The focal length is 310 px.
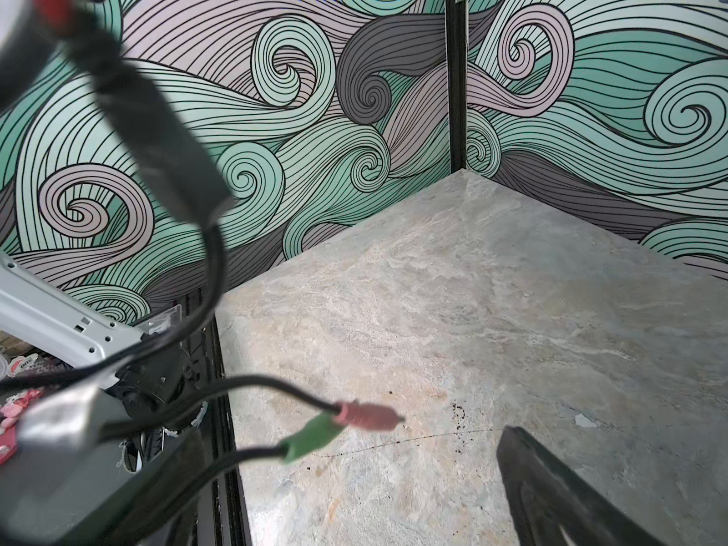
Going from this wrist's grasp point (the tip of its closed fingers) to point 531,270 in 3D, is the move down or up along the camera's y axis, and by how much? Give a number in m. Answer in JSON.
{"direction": "up", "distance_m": 0.053}

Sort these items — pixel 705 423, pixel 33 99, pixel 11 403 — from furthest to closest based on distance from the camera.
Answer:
pixel 11 403
pixel 33 99
pixel 705 423

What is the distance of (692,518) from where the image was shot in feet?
0.99

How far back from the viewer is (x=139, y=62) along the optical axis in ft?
1.58

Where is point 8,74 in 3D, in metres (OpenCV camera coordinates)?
(-0.090, -0.047, 0.073)

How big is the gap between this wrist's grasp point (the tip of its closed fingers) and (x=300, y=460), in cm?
36.9

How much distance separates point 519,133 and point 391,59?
316 millimetres

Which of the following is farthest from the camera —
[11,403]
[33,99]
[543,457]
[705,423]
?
[11,403]

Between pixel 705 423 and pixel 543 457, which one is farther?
pixel 705 423

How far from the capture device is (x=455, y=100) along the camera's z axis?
773mm

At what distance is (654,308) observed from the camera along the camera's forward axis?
0.45m

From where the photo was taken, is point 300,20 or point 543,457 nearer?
point 543,457

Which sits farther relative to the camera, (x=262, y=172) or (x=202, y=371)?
(x=262, y=172)

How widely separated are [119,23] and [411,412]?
0.69m

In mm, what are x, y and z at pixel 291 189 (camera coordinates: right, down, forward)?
(-168, -182, 708)

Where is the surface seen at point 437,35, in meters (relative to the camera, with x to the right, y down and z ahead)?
(0.161, -0.495, 0.685)

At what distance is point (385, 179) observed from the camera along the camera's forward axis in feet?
2.65

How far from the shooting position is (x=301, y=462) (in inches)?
15.89

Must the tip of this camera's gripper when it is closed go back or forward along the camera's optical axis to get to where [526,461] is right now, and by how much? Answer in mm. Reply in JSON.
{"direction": "back", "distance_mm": 17}

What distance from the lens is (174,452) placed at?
3.36 inches

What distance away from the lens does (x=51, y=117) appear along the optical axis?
46.6 cm

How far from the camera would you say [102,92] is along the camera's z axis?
0.06 metres

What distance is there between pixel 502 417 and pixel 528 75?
59.1cm

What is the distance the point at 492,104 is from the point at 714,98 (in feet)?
1.22

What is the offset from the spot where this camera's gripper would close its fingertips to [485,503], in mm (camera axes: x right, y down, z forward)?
(134, 182, 245)

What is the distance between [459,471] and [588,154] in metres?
0.56

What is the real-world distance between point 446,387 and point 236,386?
0.33 meters
